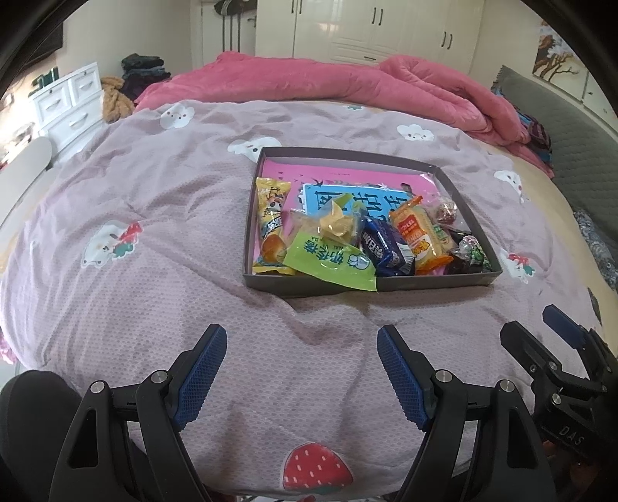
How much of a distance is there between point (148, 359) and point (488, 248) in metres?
0.405

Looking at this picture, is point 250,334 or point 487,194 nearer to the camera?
point 250,334

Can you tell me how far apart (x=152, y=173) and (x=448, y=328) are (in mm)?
449

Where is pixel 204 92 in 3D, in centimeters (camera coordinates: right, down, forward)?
(-28.1, -48.5, 49.7)

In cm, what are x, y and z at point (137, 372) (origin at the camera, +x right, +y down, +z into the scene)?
(-14.7, 9.5, 15.6)

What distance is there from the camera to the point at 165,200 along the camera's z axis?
0.903 ft

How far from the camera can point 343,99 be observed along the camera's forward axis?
634 millimetres

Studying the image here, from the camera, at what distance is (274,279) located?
0.196m

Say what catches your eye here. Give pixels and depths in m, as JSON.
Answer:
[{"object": "dark blue packet", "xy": [382, 247], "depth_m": 0.203}, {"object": "yellow packet", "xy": [270, 224], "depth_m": 0.225}, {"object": "mauve bedspread", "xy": [155, 239], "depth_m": 0.236}, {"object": "green packet", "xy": [332, 263], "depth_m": 0.201}, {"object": "pink sheet", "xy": [348, 180], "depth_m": 0.335}]

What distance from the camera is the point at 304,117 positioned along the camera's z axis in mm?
450

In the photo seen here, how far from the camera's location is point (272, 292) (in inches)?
8.29

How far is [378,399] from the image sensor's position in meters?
0.167

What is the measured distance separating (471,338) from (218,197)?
34.4 centimetres

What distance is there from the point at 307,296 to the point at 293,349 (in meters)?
0.051

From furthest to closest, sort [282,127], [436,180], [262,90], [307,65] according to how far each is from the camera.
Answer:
[307,65], [262,90], [282,127], [436,180]

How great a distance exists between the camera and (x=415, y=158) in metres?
0.380

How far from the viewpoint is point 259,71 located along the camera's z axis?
1.915 feet

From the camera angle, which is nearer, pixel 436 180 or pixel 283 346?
pixel 283 346
